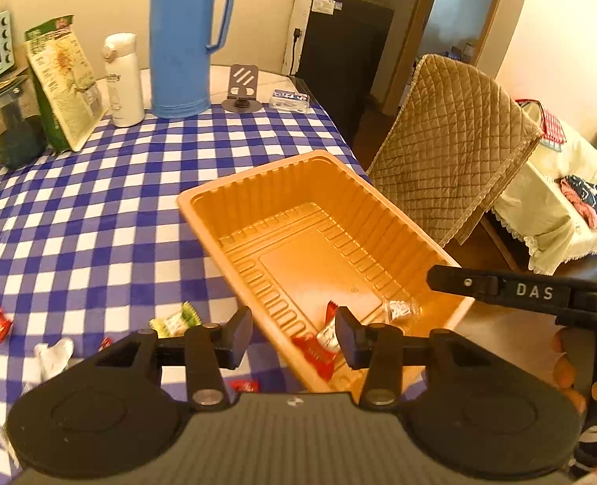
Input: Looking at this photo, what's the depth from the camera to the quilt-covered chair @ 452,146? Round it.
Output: About 71 centimetres.
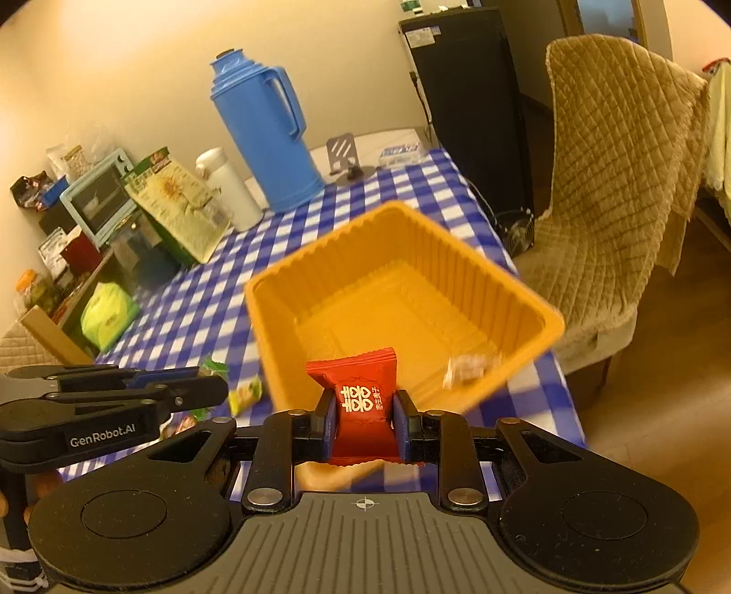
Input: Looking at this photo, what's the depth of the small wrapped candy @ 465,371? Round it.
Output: About 28 centimetres.
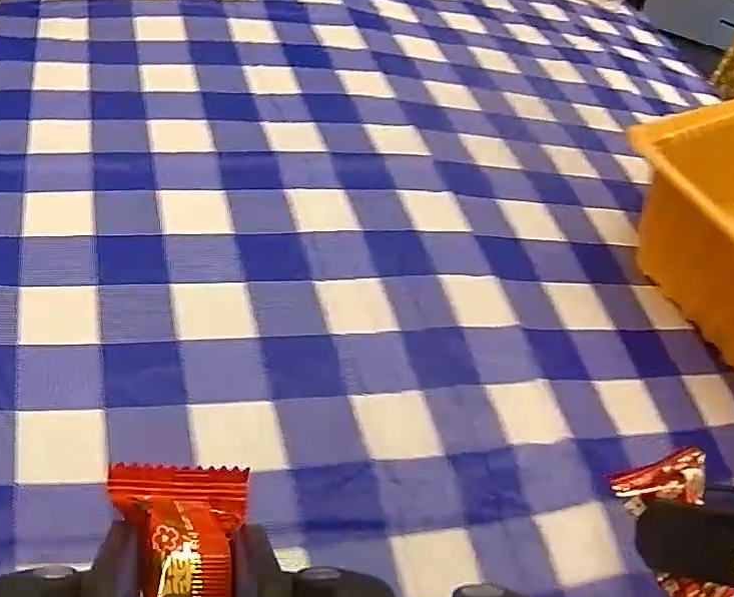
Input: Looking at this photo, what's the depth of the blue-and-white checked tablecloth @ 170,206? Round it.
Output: About 30 centimetres.
